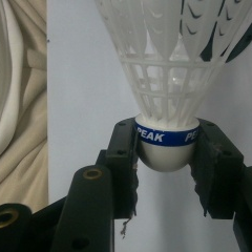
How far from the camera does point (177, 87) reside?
6.4cm

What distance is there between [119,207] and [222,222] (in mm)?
123

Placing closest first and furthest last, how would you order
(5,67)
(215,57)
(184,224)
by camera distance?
(215,57) < (184,224) < (5,67)

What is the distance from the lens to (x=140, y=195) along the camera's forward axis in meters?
0.165

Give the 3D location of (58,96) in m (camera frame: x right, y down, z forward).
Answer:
(-0.052, -0.023, 0.181)

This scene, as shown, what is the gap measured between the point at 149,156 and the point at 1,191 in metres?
0.203

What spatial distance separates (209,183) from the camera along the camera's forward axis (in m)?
0.066

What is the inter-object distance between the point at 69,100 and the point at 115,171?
12.4 cm

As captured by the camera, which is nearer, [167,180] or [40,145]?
[167,180]

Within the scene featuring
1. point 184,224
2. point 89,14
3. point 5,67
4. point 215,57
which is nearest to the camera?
point 215,57

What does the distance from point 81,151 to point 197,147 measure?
109 mm

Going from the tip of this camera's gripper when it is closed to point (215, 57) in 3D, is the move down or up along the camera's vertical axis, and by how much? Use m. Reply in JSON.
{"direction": "up", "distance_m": 0.025}

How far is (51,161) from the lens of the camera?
0.571 ft

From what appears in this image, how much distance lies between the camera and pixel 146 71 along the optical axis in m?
0.062

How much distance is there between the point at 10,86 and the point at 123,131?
0.188m

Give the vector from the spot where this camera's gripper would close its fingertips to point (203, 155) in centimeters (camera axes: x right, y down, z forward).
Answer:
(0.9, 0.4, -3.7)

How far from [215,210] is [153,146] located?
2.7 cm

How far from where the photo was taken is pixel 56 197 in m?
0.169

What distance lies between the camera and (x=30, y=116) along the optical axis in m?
0.242

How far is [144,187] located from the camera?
0.165 m

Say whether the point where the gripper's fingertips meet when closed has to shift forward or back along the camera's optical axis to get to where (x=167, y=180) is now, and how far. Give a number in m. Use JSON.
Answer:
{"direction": "forward", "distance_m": 0.053}

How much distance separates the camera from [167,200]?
0.163 meters

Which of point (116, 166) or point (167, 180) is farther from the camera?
point (167, 180)

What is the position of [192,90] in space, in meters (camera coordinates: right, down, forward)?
(0.020, -0.010, 0.066)

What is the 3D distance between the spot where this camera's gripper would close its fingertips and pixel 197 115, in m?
0.070

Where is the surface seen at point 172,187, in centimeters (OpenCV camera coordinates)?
(3.4, 4.5, 16.4)
